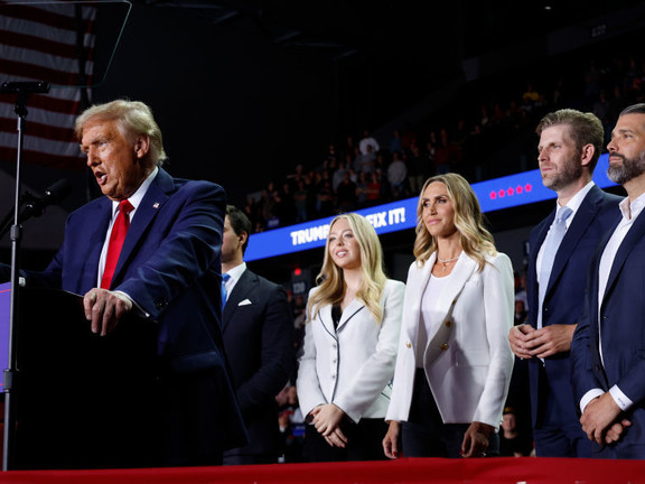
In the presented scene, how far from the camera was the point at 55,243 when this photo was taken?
1654cm

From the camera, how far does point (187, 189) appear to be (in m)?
2.44

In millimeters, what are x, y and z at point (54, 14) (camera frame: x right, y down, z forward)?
(-3148, -2675, 10368)

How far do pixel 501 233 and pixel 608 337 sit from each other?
516 inches

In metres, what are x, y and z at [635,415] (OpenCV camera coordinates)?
(0.80, 0.44, 2.30)

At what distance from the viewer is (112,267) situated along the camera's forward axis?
2.40 meters

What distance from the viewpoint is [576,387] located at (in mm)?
2537

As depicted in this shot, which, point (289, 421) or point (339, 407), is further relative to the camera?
point (289, 421)

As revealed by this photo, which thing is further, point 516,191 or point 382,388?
point 516,191

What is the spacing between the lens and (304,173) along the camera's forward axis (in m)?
19.6

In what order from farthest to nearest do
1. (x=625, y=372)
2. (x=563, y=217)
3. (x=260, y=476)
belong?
(x=563, y=217), (x=625, y=372), (x=260, y=476)

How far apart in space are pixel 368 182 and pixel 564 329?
41.9ft

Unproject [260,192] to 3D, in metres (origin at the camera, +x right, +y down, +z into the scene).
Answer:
(-1.37, -1.10, 19.59)

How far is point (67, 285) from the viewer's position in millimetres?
2482

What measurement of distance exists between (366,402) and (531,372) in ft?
3.13

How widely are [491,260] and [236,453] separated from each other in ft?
4.69

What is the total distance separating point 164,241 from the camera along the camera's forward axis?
2346mm

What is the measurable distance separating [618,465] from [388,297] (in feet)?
7.97

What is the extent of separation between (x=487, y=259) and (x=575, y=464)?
1.97 meters

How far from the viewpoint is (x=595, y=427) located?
2347 millimetres

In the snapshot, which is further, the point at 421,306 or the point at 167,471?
the point at 421,306

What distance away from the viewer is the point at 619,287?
2.45 metres

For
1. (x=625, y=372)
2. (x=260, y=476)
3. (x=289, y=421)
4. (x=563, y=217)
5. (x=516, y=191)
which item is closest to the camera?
(x=260, y=476)
